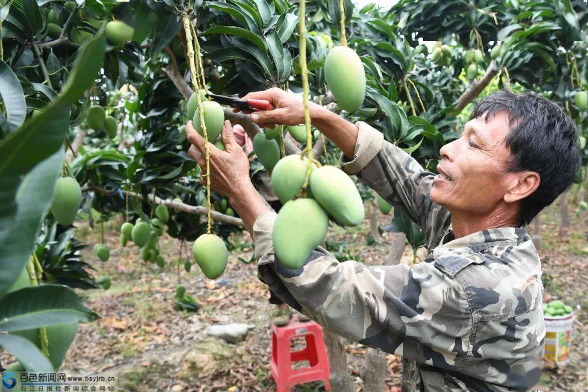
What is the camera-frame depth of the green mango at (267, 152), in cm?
99.0
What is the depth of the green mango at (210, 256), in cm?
80.3
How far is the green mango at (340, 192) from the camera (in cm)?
49.0
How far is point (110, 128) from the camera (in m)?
1.569
